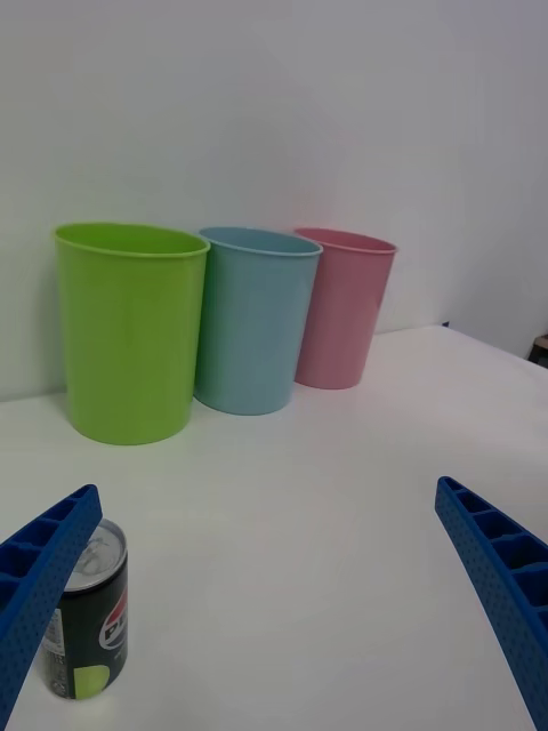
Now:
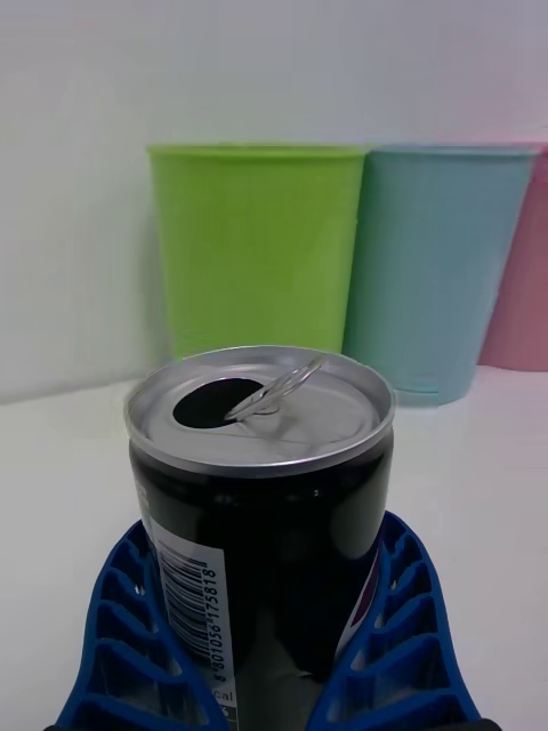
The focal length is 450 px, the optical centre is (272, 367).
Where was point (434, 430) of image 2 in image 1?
[259, 430]
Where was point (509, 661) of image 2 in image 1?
[278, 553]
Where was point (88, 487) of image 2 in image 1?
out of view
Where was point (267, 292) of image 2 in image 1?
[140, 338]
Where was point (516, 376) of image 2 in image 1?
[321, 392]
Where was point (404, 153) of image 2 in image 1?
[233, 248]
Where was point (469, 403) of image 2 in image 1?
[286, 412]
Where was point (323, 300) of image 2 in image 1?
[179, 343]
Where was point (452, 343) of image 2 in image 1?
[271, 370]
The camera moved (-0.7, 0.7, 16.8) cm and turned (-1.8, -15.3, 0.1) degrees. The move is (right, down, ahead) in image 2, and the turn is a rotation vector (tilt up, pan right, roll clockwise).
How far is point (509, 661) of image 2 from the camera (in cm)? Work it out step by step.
Same point in image 1: (278, 553)
Lens distortion: small
Without the rotation = (278, 553) rotated by (1.8, 15.3, -0.1) degrees = (401, 544)
Parallax in y = 544 - 661 = -117 px
Pixels from centre = 544 - 367 = 177 px
Depth = (focal length * move down - pixels from centre * move ahead) / parallax = (450 * 0.7 - 177 * 16.8) / (-117) = (315 - 2973.6) / (-117) = -2658.6 / (-117) = 22.7 cm
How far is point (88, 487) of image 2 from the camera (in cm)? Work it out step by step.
Same point in image 1: out of view, so can't triangulate
Estimated depth: about 32.6 cm
